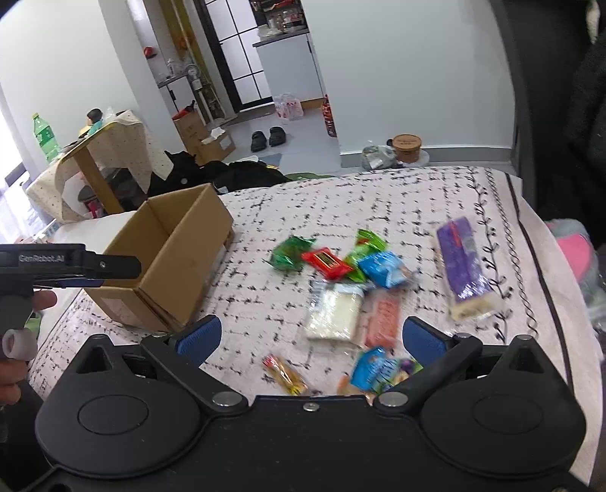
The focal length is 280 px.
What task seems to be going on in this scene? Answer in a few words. Probably sorting or boxing packaged items.
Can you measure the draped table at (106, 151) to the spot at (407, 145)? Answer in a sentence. My estimate is 148.3cm.
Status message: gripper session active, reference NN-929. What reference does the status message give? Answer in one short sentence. The reference is NN-929.
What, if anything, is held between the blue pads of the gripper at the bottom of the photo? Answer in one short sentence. The gripper isn't holding anything.
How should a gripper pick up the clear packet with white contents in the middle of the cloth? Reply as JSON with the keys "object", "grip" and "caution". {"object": "clear packet with white contents", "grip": "close gently across the sides of the packet", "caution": "avoid squeezing hard enough to tear the wrapper"}
